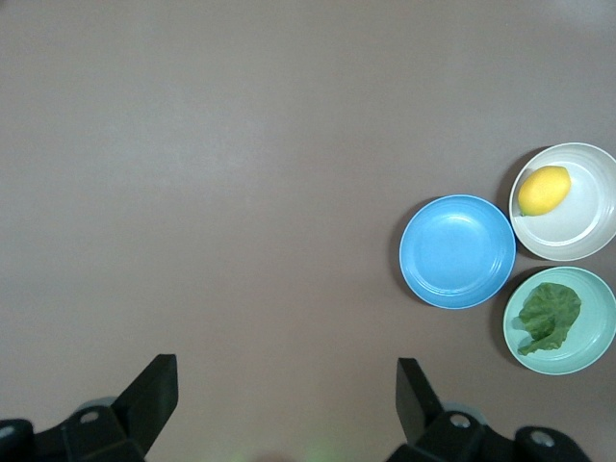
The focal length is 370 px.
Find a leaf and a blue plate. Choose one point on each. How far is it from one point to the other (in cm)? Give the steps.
Leaf: at (552, 305), depth ≈ 65.1 cm
Blue plate: at (458, 241), depth ≈ 64.7 cm
Difference in the image plane ≈ 20.4 cm
Depth difference = 65.1 - 64.7 = 0.4 cm
Straight-line distance = √(difference in the image plane² + depth difference²) = √(20.4² + 0.4²) = 20.4 cm
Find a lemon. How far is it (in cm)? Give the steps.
Pixel: (544, 190)
Edges: (544, 166), (544, 213)
Apparent size = 213 - 166 = 47 px
True size ≈ 7.3 cm
Distance from the camera = focal length · true size / apparent size = 370 · 7.3 / 47 = 57.5 cm
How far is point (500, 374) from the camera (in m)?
0.68
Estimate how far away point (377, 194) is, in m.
0.65
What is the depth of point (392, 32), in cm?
60.8
